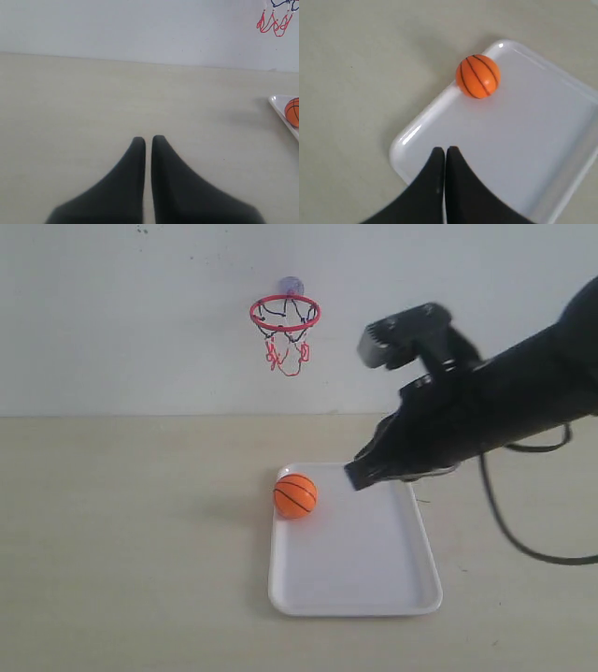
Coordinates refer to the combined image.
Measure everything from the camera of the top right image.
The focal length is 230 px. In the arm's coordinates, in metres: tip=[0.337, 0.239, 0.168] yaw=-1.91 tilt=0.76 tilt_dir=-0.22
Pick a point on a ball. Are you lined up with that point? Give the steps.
Ball: pixel (478, 76)
Spot straight below the gripper: (459, 183)
Gap right in the picture ≈ 0.025 m
Gap up in the picture ≈ 0.120 m
Picture right, in the arm's axes = (cos(yaw), sin(yaw)) = (cos(-1.91), sin(-1.91)) = (-0.333, -0.943)
Picture up, in the arm's axes = (-sin(yaw), cos(yaw)) = (0.943, -0.333)
Move = gap right * picture right + gap up * picture up = 0.025 * (-0.333, -0.943) + 0.120 * (0.943, -0.333) = (0.105, -0.064) m
Goal = tip + move = (0.337, 0.239) + (0.105, -0.064) = (0.442, 0.175) m
Distance to move = sqrt(0.105^2 + (-0.064)^2) = 0.123 m
Lined up (within 0.02 m)? 0.123 >= 0.02, so no
